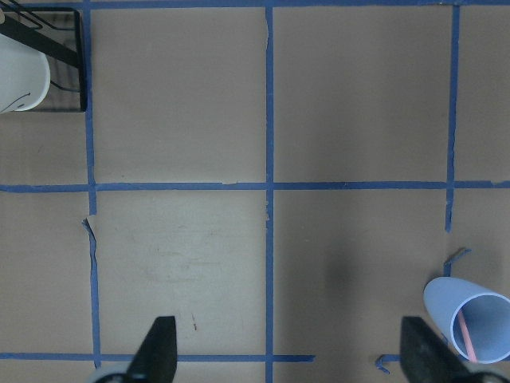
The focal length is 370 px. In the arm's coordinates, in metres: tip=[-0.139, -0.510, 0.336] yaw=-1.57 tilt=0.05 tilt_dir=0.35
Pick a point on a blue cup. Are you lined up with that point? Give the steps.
Blue cup: pixel (447, 294)
Spot straight below the gripper: (270, 220)
Offset right in the picture ≈ 0.215 m
Offset up in the picture ≈ -0.088 m
Picture right, in the arm's axes = (cos(yaw), sin(yaw)) = (cos(-1.57), sin(-1.57)) = (0.001, -1.000)
Picture up, in the arm's axes = (-sin(yaw), cos(yaw)) = (1.000, 0.001)
Move = offset right * picture right + offset up * picture up = 0.215 * (0.001, -1.000) + (-0.088) * (1.000, 0.001) = (-0.088, -0.215) m
New position = tip + move = (-0.139, -0.510) + (-0.088, -0.215) = (-0.227, -0.725) m
Length of the move = sqrt((-0.088)^2 + (-0.215)^2) = 0.232 m
Lined up (within 0.02 m)? 0.232 >= 0.02, so no
